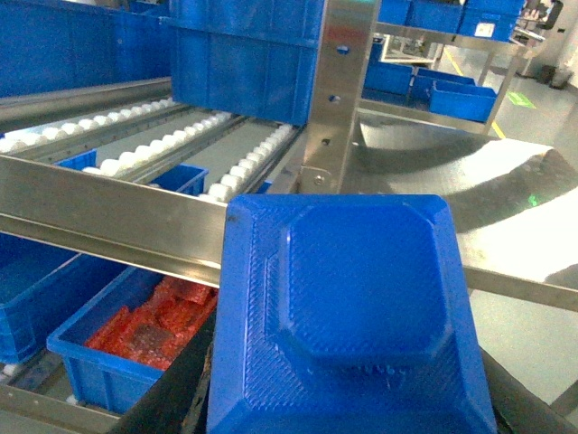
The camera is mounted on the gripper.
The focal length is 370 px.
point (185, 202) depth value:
0.354 m.
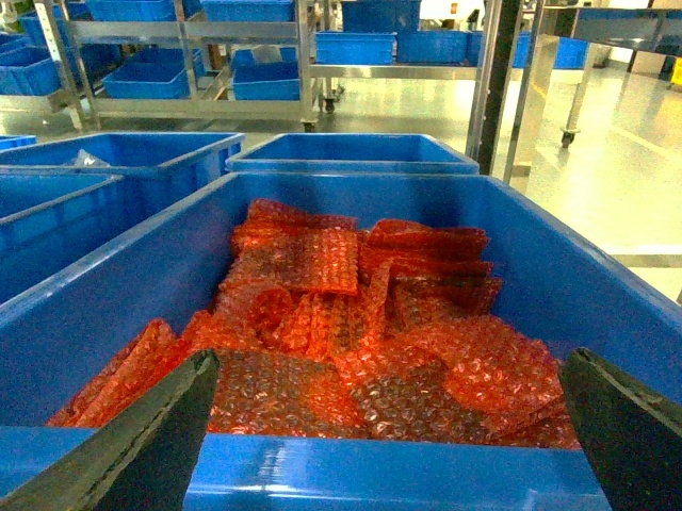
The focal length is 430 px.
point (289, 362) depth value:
0.290 m.
